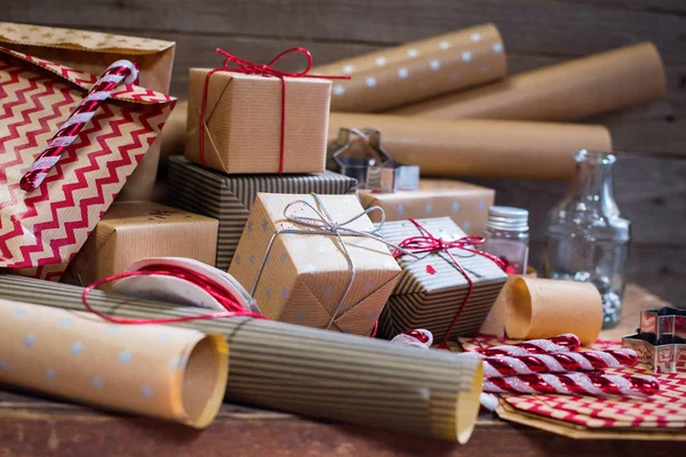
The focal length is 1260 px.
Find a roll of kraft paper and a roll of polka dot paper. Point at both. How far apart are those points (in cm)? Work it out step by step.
Roll of kraft paper: at (479, 145), depth ≈ 120.6 cm
Roll of polka dot paper: at (417, 70), depth ≈ 121.5 cm
Gap across the image ≈ 9.4 cm
Depth gap = 121.5 - 120.6 = 0.9 cm
Total distance = √(gap across the image² + depth gap²) = √(9.4² + 0.9²) = 9.4 cm
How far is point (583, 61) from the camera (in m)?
1.27
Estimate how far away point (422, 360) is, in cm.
86.1
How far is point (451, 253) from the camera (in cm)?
103.1
